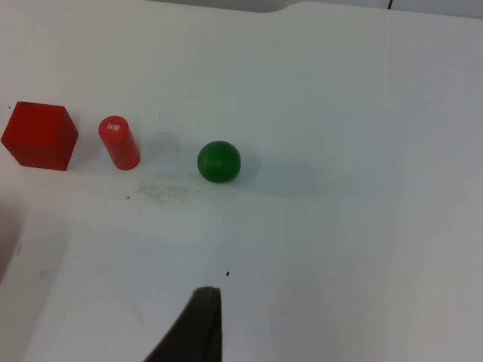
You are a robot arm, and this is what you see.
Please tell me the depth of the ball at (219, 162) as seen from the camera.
0.455 m
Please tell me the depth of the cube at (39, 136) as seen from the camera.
0.451 m
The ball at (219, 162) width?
0.043 m
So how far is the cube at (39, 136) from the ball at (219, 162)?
0.177 m
